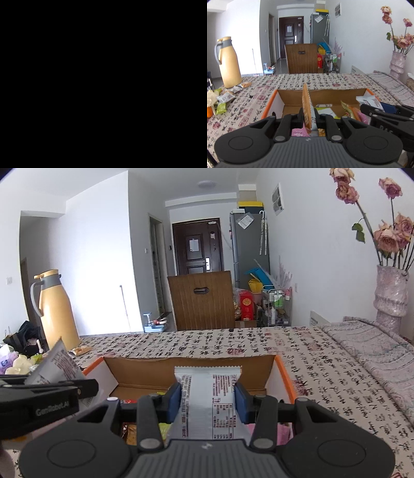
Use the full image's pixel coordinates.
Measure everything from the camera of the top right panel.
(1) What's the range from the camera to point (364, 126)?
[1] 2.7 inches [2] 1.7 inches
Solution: [1]
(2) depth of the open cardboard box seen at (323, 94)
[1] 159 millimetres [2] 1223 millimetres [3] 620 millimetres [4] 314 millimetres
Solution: [4]
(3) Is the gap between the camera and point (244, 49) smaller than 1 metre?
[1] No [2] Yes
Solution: [1]
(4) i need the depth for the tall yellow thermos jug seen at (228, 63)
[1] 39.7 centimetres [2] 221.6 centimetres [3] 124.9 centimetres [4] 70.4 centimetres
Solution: [1]
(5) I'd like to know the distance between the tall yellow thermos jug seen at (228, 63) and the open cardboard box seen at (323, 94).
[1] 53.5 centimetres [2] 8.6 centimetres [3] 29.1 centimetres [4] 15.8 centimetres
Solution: [1]
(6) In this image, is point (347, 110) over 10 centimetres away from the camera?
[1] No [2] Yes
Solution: [2]
